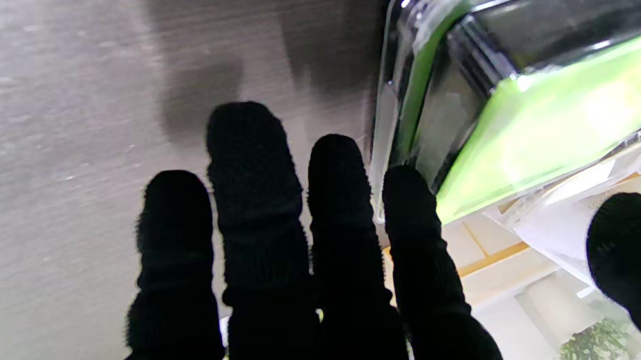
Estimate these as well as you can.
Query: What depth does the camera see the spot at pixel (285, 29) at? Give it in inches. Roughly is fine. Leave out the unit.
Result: 4
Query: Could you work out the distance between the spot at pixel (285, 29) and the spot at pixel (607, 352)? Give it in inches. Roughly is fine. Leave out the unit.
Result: 19
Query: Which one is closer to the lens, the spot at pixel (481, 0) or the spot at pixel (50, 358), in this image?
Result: spot at pixel (481, 0)
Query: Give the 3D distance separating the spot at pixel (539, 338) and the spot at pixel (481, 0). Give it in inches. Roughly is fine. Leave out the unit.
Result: 17
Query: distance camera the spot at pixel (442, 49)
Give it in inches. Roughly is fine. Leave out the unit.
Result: 4
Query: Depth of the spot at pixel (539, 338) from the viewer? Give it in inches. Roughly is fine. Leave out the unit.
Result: 16
